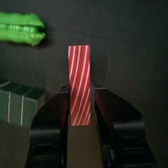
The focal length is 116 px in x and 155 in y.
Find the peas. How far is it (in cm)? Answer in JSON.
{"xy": [14, 28], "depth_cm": 17.0}
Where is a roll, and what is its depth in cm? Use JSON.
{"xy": [10, 101], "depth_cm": 17.0}
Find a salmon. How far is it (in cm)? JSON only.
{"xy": [79, 84], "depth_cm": 12.8}
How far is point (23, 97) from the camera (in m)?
0.167
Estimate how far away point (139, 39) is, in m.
0.170
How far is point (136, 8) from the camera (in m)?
0.166
